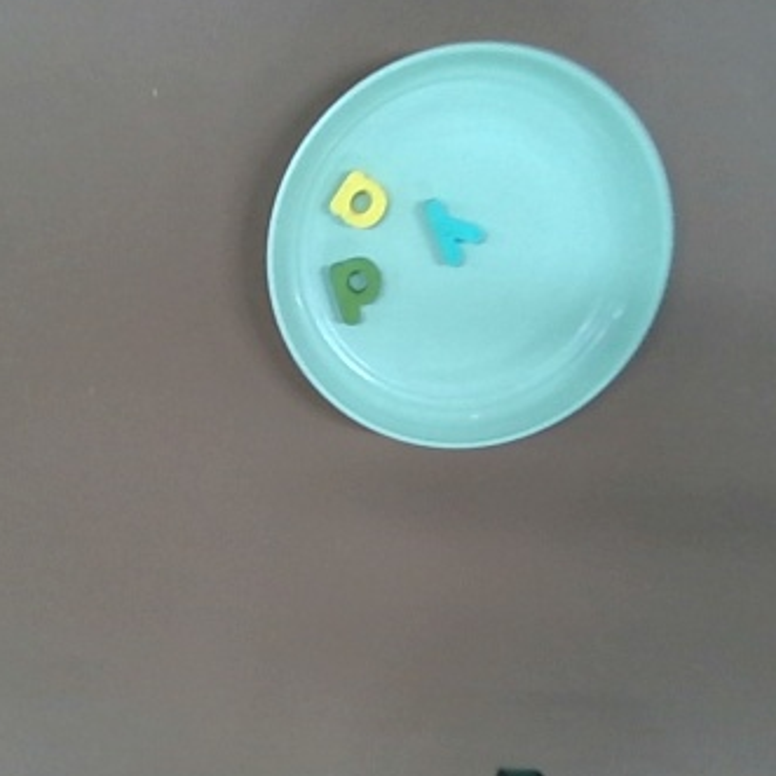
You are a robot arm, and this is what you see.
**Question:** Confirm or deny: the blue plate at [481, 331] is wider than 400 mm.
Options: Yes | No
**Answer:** No

